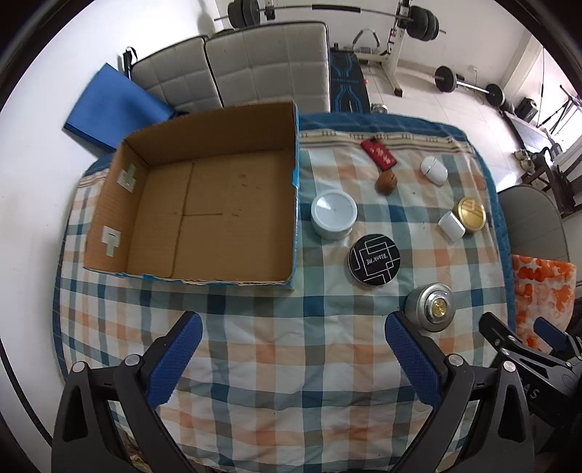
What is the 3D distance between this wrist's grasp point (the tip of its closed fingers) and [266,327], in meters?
0.205

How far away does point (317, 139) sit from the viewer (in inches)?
15.14

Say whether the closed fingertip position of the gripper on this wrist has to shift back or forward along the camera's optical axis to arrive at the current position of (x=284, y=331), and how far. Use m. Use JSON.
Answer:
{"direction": "forward", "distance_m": 0.177}

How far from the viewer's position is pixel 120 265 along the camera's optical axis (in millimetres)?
333

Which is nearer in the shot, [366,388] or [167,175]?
[366,388]

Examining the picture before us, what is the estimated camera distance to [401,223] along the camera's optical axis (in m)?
0.335

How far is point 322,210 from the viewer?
324mm

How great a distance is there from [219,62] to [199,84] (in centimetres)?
20.7

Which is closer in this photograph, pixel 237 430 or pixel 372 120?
pixel 237 430

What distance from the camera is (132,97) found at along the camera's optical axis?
0.567 metres

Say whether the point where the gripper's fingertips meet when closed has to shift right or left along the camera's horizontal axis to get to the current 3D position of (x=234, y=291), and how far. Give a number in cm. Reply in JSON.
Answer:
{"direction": "left", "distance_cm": 9.3}

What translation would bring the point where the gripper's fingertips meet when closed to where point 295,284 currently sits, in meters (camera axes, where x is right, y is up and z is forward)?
(0.003, -0.024, 0.195)

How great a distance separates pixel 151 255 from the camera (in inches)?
14.12

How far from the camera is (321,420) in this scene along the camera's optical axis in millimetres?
260

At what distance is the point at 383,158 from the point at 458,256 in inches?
8.90

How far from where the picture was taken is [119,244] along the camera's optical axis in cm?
33.3

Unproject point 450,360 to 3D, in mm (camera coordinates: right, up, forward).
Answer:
(66, -48, 65)

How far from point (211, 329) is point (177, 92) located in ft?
3.072

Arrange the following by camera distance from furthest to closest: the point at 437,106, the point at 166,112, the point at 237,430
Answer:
the point at 437,106 → the point at 166,112 → the point at 237,430

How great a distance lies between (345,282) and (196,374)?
28.9cm

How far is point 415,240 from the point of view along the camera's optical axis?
1.066 ft

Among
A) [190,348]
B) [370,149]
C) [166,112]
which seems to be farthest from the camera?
[166,112]

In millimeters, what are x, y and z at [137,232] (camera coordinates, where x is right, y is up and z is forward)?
(-327, 26, 373)

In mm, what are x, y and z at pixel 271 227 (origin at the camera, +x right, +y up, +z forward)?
(-36, 28, 355)

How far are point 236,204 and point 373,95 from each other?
1711 mm

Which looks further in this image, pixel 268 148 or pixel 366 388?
pixel 268 148

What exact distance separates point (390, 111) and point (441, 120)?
1.558ft
